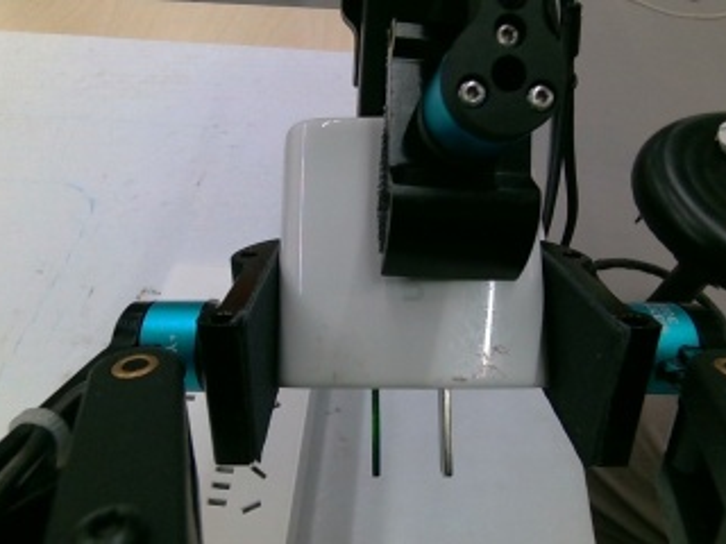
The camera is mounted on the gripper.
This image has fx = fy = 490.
How much more distant from the viewpoint is pixel x=214, y=477 than pixel x=457, y=125, in cm? Format: JSON Answer: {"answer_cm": 13.2}
Range to pixel x=23, y=134, in cm? Format: JSON Answer: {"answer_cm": 37.6}
Depth check: which is nearer the camera, pixel x=352, y=375 or pixel x=60, y=189? Format: JSON Answer: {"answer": "pixel x=352, y=375"}
Pixel x=375, y=497 is how far from the camera, in cm? Format: JSON Answer: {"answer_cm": 22.4}
